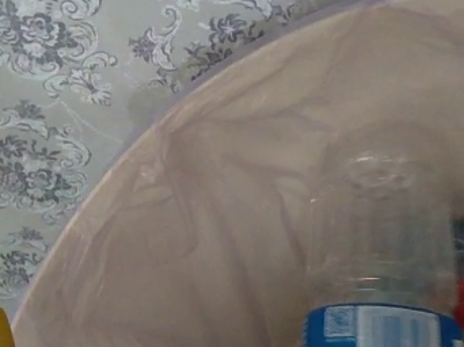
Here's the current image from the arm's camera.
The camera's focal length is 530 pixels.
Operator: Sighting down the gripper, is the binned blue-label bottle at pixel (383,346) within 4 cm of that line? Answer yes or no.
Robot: No.
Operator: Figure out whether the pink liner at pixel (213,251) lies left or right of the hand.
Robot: Should be left.
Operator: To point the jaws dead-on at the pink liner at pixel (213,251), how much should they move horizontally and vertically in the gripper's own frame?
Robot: The in-plane displacement from the gripper axis to the pink liner at pixel (213,251) amounts to 3 cm to the left and 9 cm down.
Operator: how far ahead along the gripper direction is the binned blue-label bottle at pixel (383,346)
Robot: 7 cm more.
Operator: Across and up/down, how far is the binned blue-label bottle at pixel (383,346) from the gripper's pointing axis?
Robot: You'd move 4 cm to the right and 8 cm down.
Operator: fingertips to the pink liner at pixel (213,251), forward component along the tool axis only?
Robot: 14 cm in the pointing direction.
